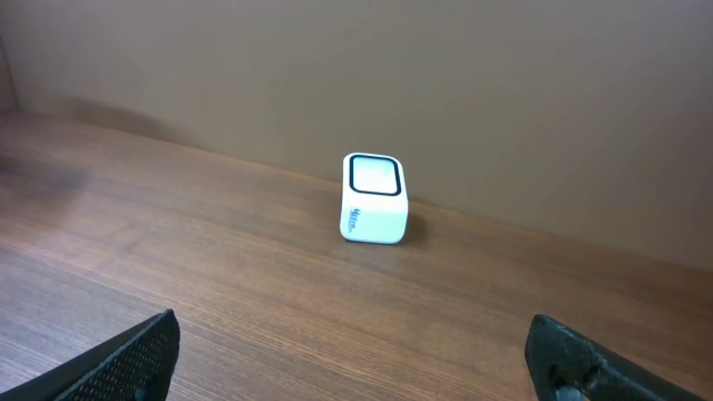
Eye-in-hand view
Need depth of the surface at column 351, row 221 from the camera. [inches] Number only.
18.9

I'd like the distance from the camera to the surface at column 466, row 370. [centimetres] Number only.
32.1

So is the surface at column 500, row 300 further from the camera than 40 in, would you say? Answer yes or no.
No.

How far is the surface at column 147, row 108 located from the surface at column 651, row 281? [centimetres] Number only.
92.1

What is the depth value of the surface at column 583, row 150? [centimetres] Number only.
52.5

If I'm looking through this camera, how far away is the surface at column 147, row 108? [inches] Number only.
29.1

